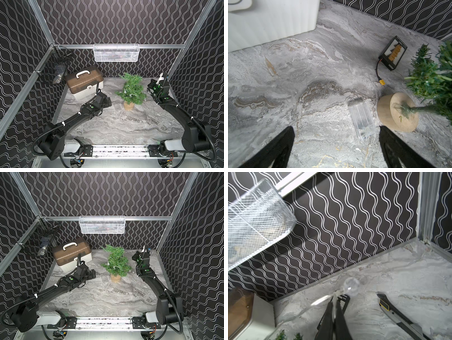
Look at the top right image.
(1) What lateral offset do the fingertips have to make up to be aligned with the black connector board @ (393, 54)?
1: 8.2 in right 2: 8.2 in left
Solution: 1
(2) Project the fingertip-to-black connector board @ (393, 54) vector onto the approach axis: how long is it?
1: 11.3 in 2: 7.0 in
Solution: 1
